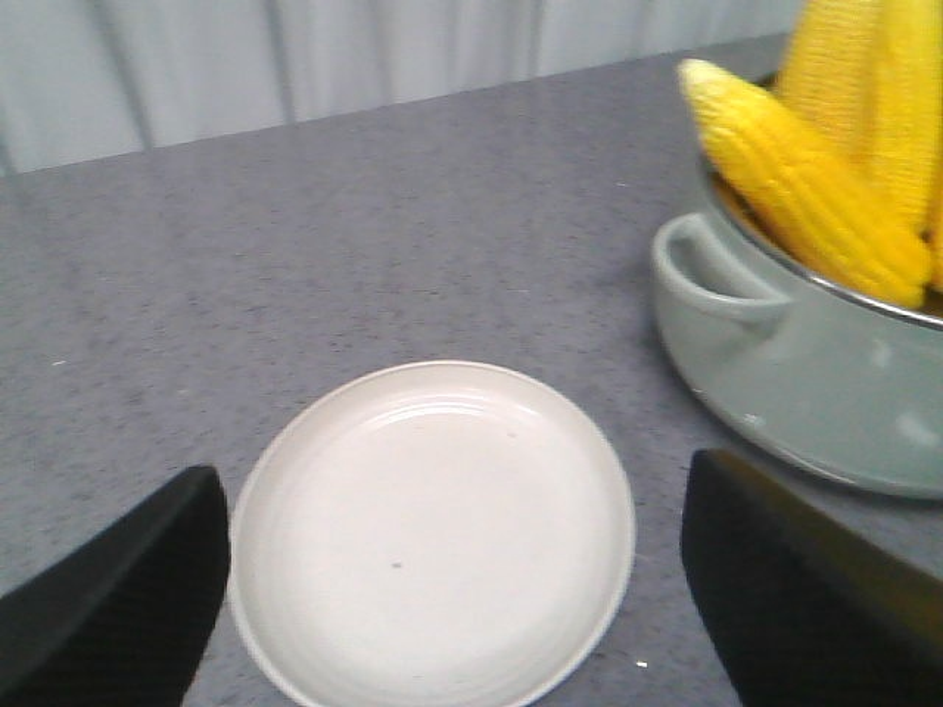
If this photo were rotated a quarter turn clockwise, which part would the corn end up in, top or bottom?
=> Bottom.
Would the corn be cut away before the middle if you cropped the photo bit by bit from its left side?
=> No.
